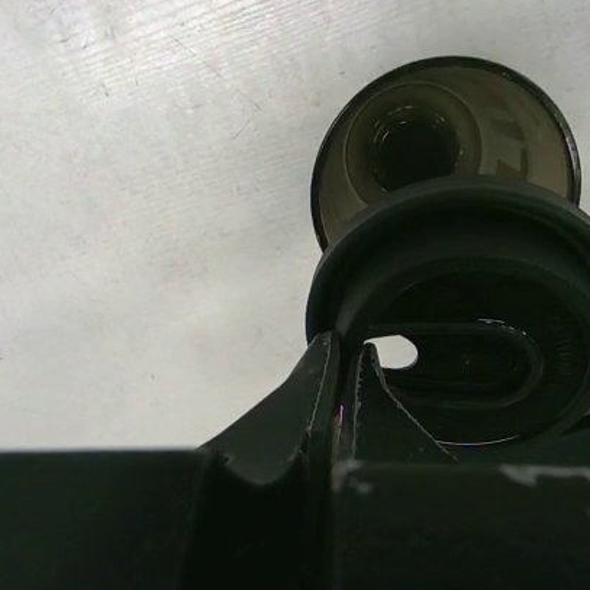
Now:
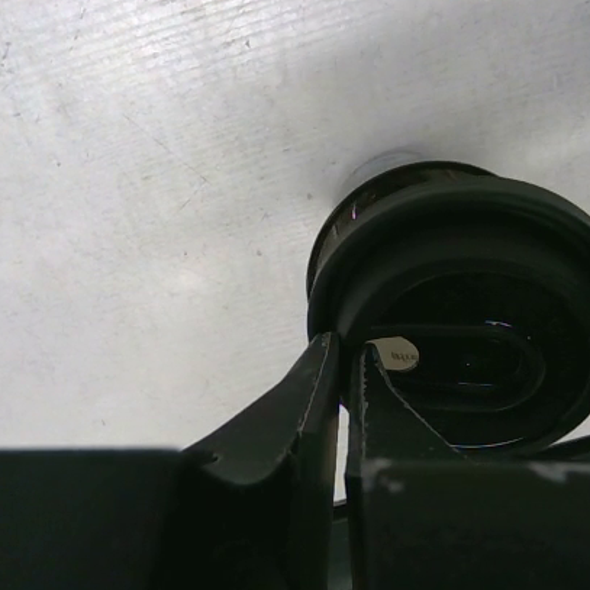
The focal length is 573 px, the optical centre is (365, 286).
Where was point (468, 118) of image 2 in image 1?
[537, 31]
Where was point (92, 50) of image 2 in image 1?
out of view
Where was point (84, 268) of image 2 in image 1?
[133, 207]
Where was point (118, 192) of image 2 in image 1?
[168, 122]
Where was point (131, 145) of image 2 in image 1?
[181, 71]
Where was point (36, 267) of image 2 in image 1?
[84, 207]
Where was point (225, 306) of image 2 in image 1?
[279, 246]
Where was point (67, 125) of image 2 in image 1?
[116, 50]
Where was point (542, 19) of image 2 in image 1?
out of view
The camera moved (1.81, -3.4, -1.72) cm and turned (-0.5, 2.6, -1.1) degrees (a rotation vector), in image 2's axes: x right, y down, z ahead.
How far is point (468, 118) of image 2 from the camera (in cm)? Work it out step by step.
Match in image 1: (537, 31)
Lens distortion: small
Corrected for the turn = (537, 31) rotated by (0.5, -2.6, 1.1) degrees = (514, 31)
Shift in y = 31 - 118 = -87 px
Pixels from centre = 31 - 286 = -255 px
Depth = (focal length · move down - pixels from centre · move ahead) / shift = (573 · (-3.4) - (-255) · (-1.72)) / (-87) = (-1948.2 - 438.6) / (-87) = -2386.8 / (-87) = 27.4 cm
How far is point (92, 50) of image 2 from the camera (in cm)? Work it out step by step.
Match in image 1: out of view, so can't triangulate
Depth ≈ 24.8 cm
